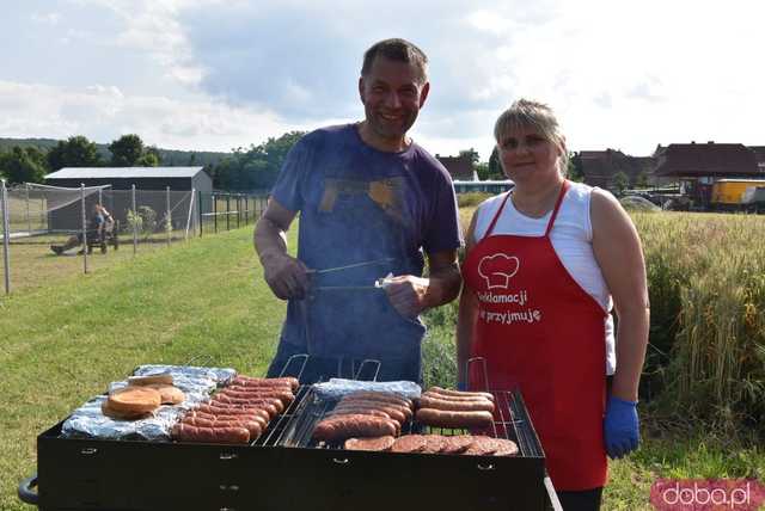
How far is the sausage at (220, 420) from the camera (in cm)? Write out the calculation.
Opposite edges: (183, 418), (268, 422)
Real size ≈ 30.0 cm
Apparent size = √((268 - 183)² + (422 - 418)²) = 85 px
Focal length ≈ 670 px
Depth = focal length · real size / apparent size = 670 · 30.0 / 85 = 236.5 cm
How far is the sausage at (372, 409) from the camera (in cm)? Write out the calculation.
Opposite edges: (336, 404), (411, 413)
Real size ≈ 28.4 cm
Apparent size = √((411 - 336)² + (413 - 404)²) = 76 px
Depth = focal length · real size / apparent size = 670 · 28.4 / 76 = 250.4 cm
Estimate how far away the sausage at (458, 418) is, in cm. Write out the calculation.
Opposite edges: (415, 417), (493, 420)
Real size ≈ 28.1 cm
Apparent size = √((493 - 415)² + (420 - 417)²) = 78 px
Depth = focal length · real size / apparent size = 670 · 28.1 / 78 = 241.4 cm
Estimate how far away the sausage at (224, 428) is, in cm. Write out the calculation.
Opposite edges: (174, 427), (262, 432)
Real size ≈ 29.8 cm
Apparent size = √((262 - 174)² + (432 - 427)²) = 88 px
Depth = focal length · real size / apparent size = 670 · 29.8 / 88 = 226.9 cm
